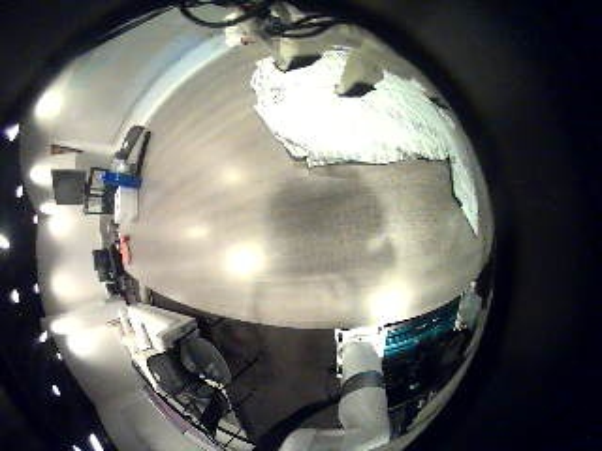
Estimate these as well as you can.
What distance is there between the point at 230,346 and the point at 209,250? In inches, please.
Answer: 55.8 inches
Which is nearer to the camera, would you say: the point at 194,256 or the point at 345,177?
Answer: The point at 345,177
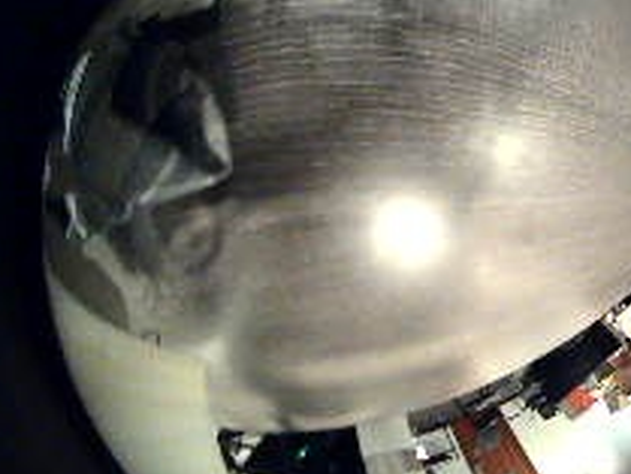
What distance is there between the point at 409,381 and the bare tabletop at 415,173? In inches, please.
Answer: 8.1 inches
Which is nearer to the camera, would you say: the point at 409,381 or the bare tabletop at 415,173?
Answer: The bare tabletop at 415,173
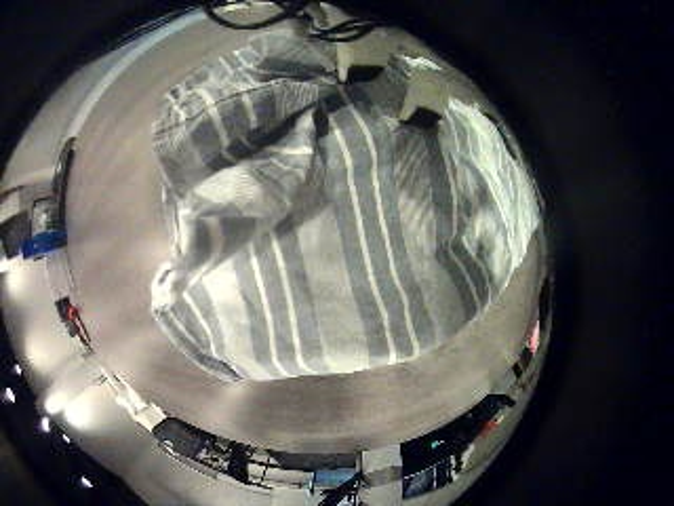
What distance is there between the point at 182,363 and the point at 186,391? In inches, please.
Answer: 3.0 inches
Which is nearer to the camera, would you say: the point at 281,401 or the point at 399,380?
Answer: The point at 399,380
